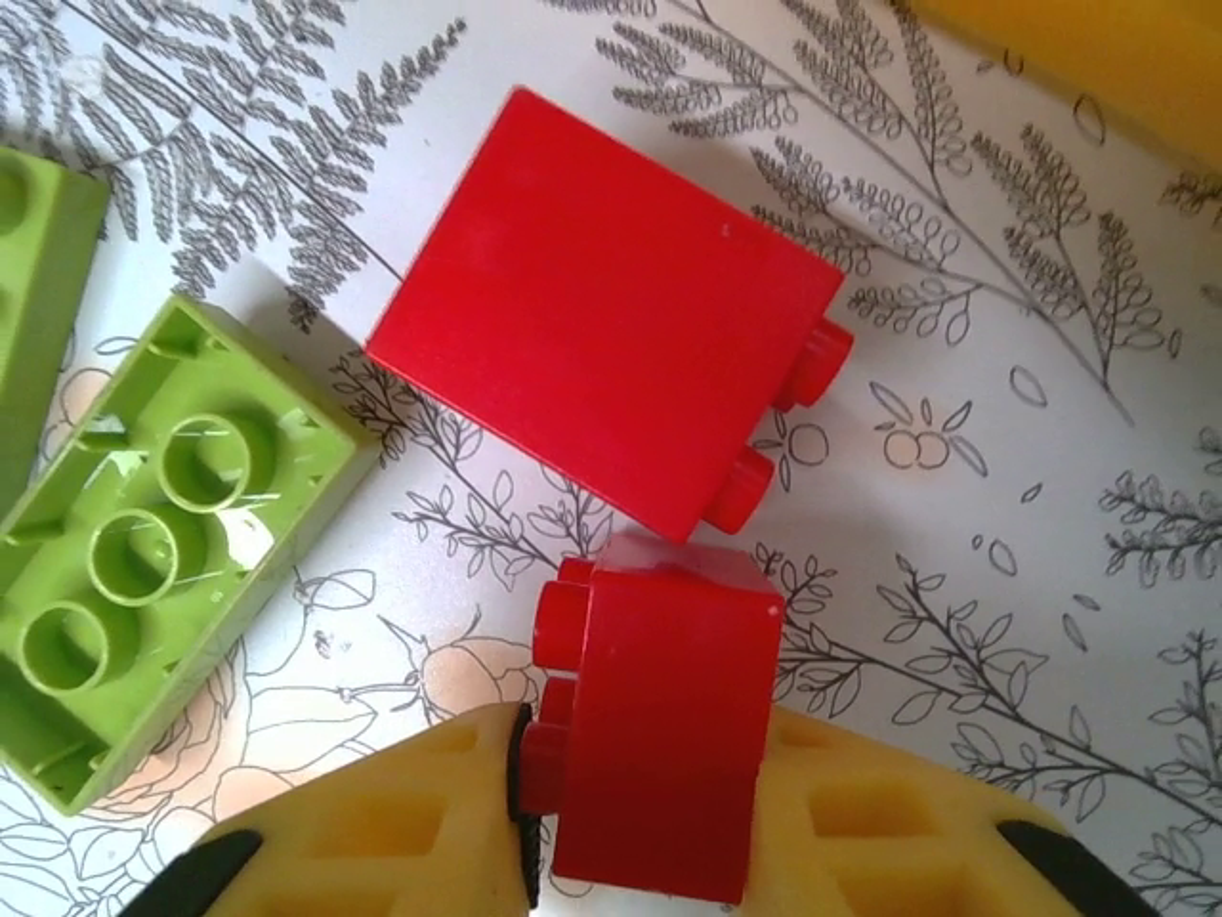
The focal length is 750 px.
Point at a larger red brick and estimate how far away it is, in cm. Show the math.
Position in the image: (604, 333)
Opposite edges: (437, 217), (764, 410)
Span in pixels = sqrt((764 - 437)**2 + (410 - 217)**2) = 380 px
Actual span ~ 3.8 cm
Distance = focal length * actual span / span in pixels = 750 * 3.8 / 380 = 7.5 cm
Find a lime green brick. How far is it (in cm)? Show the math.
Position in the image: (163, 537)
Opposite edges: (38, 482), (236, 635)
Span in pixels = sqrt((236 - 38)**2 + (635 - 482)**2) = 250 px
Actual span ~ 3.2 cm
Distance = focal length * actual span / span in pixels = 750 * 3.2 / 250 = 9.6 cm
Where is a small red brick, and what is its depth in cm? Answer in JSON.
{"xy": [671, 707], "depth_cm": 7.3}
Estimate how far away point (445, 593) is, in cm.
10.7
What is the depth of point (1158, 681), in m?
0.101
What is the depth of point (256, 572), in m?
0.094
